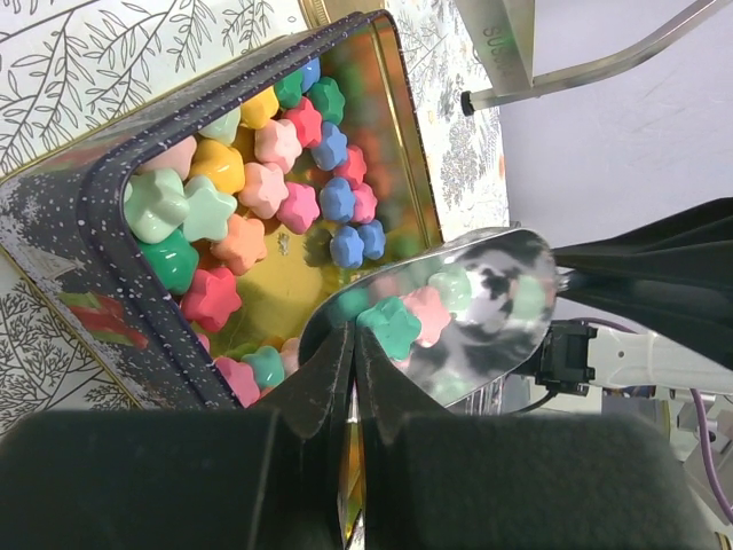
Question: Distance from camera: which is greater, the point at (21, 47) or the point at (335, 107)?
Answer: The point at (335, 107)

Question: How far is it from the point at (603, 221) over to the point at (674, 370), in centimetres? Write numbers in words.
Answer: Thirty-seven centimetres

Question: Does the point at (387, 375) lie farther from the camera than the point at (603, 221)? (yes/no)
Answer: No

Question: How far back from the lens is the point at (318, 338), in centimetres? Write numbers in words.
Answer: Fourteen centimetres

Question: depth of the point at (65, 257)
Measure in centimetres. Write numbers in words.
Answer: Ten centimetres

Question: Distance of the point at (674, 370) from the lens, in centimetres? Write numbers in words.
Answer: Forty-three centimetres

